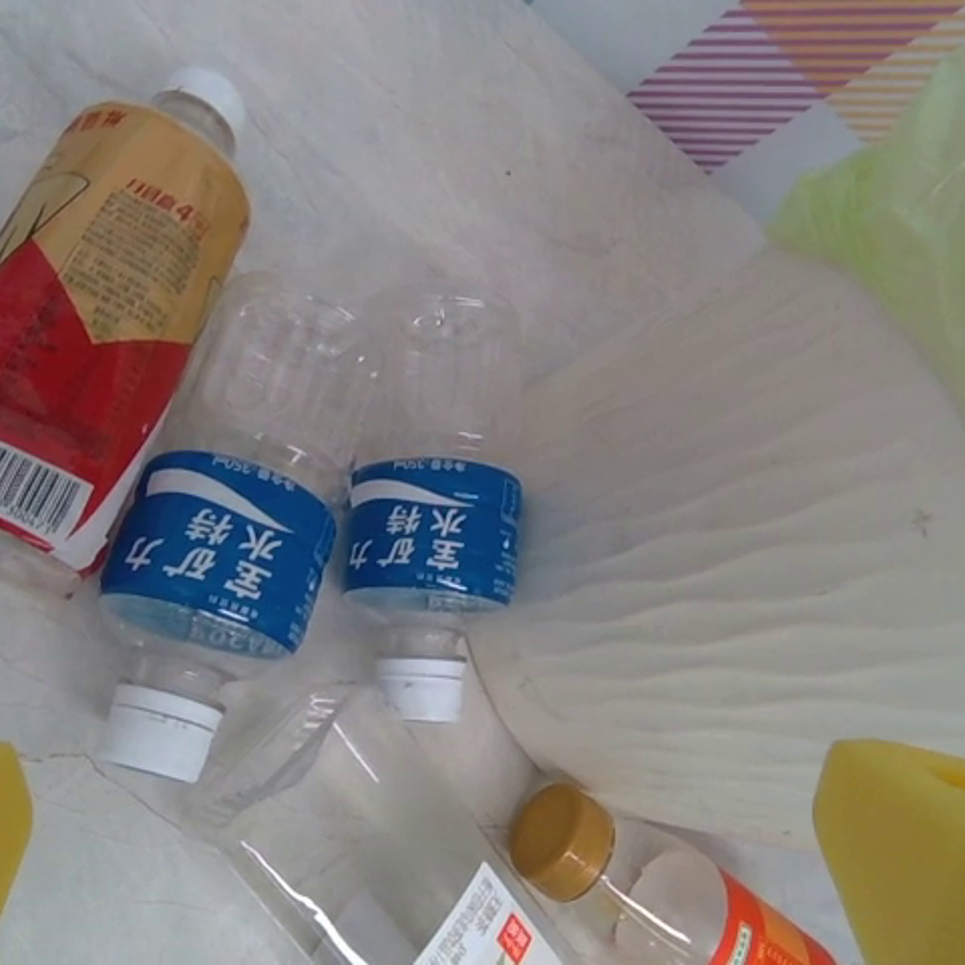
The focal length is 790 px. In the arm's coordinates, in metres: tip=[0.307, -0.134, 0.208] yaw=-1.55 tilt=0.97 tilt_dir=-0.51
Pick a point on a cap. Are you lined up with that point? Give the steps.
Cap: pixel (561, 833)
Spot straight below the gripper: (48, 770)
Offset right in the picture ≈ 0.176 m
Offset up in the picture ≈ -0.025 m
Picture right, in the arm's axes = (cos(yaw), sin(yaw)) = (cos(-1.55), sin(-1.55)) = (0.021, -1.000)
Picture up, in the arm's axes = (-sin(yaw), cos(yaw)) = (1.000, 0.021)
Move = offset right * picture right + offset up * picture up = 0.176 * (0.021, -1.000) + (-0.025) * (1.000, 0.021) = (-0.021, -0.177) m
New position = tip + move = (0.307, -0.134) + (-0.021, -0.177) = (0.286, -0.311) m
Length of the move = sqrt((-0.021)^2 + (-0.177)^2) = 0.178 m
Lined up (within 0.02 m)? 0.178 >= 0.02, so no
